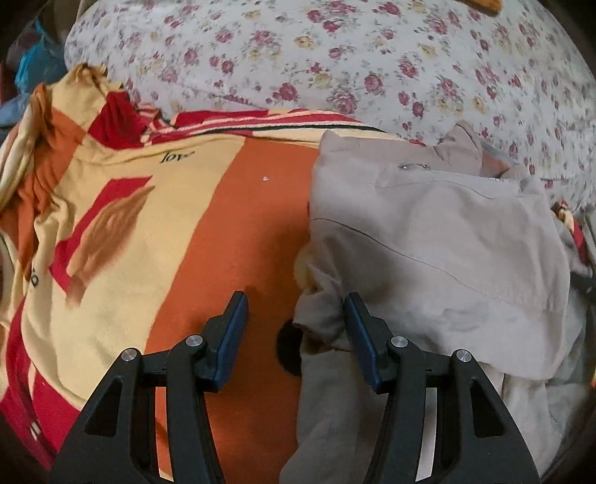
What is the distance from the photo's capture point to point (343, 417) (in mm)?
84

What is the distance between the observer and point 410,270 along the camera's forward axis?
12.6cm

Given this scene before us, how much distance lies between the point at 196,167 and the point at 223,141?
2.31 inches

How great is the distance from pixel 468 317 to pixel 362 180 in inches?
5.18

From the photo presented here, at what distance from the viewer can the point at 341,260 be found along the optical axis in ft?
0.442

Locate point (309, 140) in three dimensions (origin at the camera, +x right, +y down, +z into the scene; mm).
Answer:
(17, -121, 251)

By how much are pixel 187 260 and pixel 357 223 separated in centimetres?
11.7

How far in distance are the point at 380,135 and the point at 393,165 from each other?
0.080m

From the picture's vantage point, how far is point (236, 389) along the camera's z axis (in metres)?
0.100

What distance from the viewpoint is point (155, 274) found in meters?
0.134

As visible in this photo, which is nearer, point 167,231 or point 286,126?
point 167,231

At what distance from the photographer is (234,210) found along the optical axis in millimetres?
173

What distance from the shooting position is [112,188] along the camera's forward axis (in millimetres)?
209

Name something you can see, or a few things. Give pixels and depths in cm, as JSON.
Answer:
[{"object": "beige zip jacket", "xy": [428, 242], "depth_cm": 13.9}, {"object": "floral bedsheet", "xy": [335, 56], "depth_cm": 21.9}]

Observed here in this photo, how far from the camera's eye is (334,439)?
0.257ft

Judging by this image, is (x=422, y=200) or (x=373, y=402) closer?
(x=373, y=402)

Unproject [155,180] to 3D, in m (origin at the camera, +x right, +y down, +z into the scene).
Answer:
(-0.144, -0.066, 0.199)

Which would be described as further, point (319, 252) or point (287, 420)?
point (319, 252)
